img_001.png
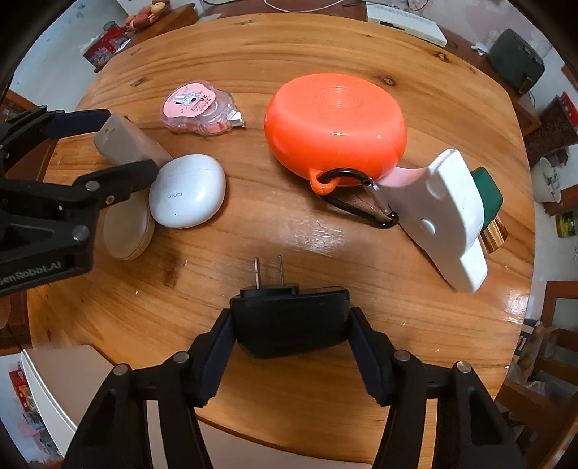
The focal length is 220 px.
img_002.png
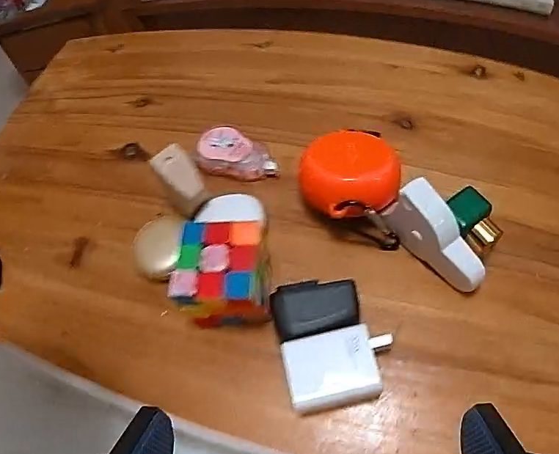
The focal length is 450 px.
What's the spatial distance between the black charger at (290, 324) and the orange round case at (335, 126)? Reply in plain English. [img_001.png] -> It comes to 9.0 cm.
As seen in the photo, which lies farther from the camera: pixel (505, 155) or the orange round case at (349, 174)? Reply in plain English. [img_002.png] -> That would be pixel (505, 155).
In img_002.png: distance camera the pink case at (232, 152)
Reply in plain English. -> 37.6 cm from the camera.
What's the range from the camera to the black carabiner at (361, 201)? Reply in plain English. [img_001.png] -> It's about 12.5 cm away.
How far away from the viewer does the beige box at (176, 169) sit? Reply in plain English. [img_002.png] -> Maybe 32.3 cm.
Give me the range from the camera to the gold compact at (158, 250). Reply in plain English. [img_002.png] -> The depth is 33.9 cm.
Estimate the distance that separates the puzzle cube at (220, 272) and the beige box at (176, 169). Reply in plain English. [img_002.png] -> Somewhere around 9.2 cm.
